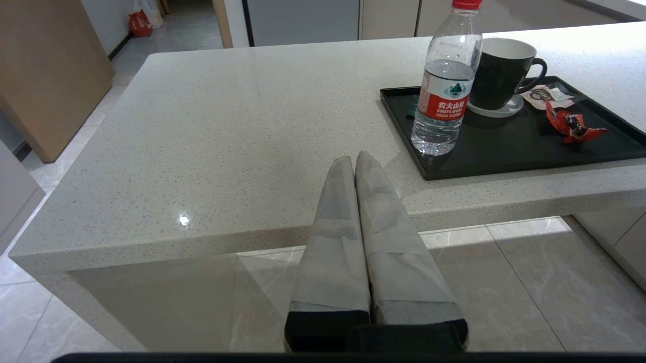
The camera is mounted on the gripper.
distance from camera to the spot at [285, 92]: 64.7 cm
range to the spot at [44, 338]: 110.1 cm
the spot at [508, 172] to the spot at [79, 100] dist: 256.8 cm
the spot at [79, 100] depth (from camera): 212.6 cm
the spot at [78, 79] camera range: 215.2 cm
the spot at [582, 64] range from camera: 71.4 cm
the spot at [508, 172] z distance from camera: 45.8 cm
